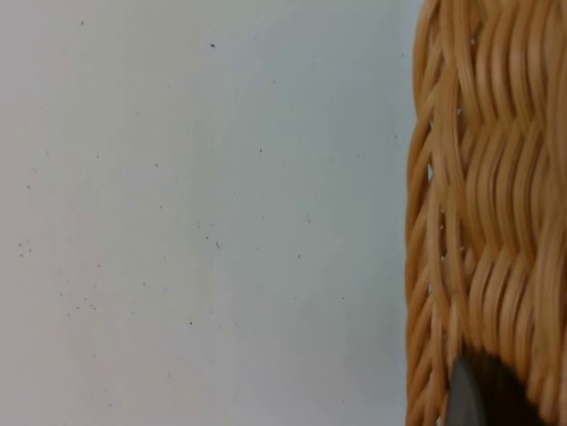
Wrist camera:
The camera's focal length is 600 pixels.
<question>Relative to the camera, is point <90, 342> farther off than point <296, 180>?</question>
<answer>no</answer>
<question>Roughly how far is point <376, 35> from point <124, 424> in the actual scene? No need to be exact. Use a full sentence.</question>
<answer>As the crow flies, point <376, 35> to point <124, 424> is 21 cm.</answer>
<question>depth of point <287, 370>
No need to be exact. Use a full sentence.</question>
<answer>Along the camera's viewing axis, point <287, 370> is 27 cm out.</answer>
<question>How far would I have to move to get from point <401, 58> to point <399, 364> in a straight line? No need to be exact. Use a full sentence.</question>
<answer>A straight line from point <401, 58> to point <399, 364> would be 15 cm long.</answer>
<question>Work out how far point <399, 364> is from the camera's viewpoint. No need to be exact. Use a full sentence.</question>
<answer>In this image, the depth of point <399, 364> is roughly 30 cm.</answer>
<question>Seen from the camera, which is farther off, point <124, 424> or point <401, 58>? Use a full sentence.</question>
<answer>In this photo, of point <124, 424> and point <401, 58>, the more distant one is point <401, 58>.</answer>
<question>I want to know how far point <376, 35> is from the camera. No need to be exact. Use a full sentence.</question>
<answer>The image puts point <376, 35> at a depth of 29 cm.</answer>
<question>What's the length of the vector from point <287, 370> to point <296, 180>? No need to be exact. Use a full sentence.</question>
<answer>The distance of point <287, 370> from point <296, 180> is about 9 cm.</answer>
